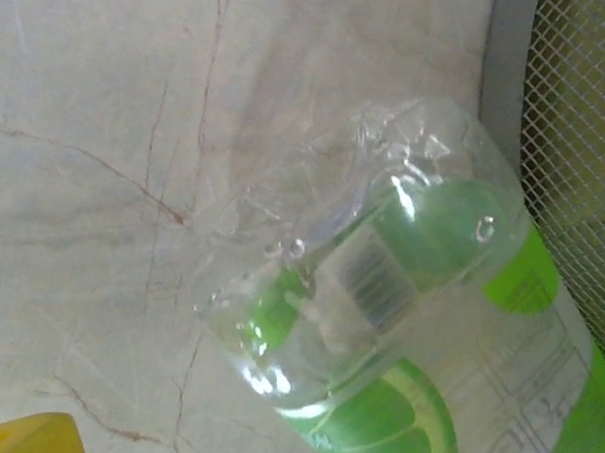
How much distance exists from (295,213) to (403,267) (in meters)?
0.050

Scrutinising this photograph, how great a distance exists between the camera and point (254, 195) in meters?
0.126

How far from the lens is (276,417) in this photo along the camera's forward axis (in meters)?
0.139

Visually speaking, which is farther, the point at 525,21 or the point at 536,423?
the point at 525,21

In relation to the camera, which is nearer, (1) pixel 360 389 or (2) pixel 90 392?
(1) pixel 360 389

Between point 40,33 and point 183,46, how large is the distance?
0.027m

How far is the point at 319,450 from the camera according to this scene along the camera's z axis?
0.088 metres

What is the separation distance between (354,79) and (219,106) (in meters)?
0.033

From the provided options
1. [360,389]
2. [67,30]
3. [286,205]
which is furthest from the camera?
[286,205]

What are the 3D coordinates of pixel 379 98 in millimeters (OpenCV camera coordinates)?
(19, -31, 130)

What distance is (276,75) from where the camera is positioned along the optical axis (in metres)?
0.121

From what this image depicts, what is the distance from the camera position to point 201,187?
0.122 meters

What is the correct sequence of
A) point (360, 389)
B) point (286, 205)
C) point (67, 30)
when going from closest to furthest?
point (360, 389), point (67, 30), point (286, 205)

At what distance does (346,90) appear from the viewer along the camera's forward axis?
12.7 cm

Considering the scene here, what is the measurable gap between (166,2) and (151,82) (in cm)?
1.6

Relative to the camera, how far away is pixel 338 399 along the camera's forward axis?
82mm

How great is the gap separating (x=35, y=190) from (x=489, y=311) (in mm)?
91

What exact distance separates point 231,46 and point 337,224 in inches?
2.09

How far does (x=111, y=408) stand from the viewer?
12.5 cm

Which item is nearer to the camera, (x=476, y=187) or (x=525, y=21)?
(x=476, y=187)

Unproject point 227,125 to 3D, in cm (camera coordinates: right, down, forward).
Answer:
(-1.7, -2.2, 12.1)

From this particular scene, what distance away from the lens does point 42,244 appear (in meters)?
0.114

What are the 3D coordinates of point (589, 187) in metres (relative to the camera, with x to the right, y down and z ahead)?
(0.058, -0.008, 0.104)
